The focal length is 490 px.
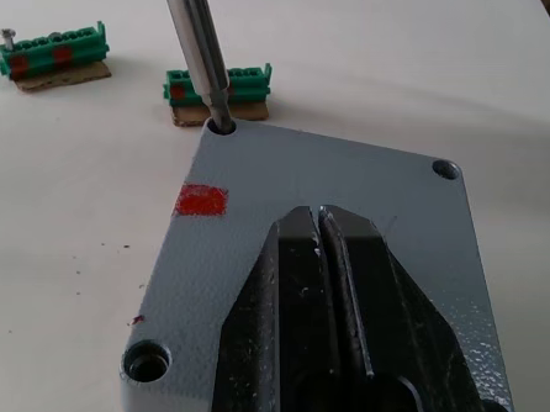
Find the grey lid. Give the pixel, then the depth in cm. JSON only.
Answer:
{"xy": [380, 193], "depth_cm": 12.3}

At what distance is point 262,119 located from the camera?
0.745 ft

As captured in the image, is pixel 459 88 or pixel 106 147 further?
pixel 459 88

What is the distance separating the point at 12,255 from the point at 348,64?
19.7 cm

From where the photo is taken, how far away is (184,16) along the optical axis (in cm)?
10.4

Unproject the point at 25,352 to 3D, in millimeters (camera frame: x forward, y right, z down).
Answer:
(140, -72, 42)

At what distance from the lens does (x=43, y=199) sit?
0.18 metres

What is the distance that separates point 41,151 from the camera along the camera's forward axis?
0.633 feet

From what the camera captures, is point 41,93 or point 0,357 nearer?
point 0,357

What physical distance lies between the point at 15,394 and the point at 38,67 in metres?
0.15

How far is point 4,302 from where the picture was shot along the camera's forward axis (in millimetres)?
148

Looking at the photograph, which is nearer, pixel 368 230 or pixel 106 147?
pixel 368 230

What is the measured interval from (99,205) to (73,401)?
72 millimetres

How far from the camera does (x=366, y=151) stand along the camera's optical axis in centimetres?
13.3

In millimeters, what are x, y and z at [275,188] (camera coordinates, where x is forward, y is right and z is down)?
(119, 0, -5)

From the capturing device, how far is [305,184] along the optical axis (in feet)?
0.40

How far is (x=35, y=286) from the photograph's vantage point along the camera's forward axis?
15.3cm
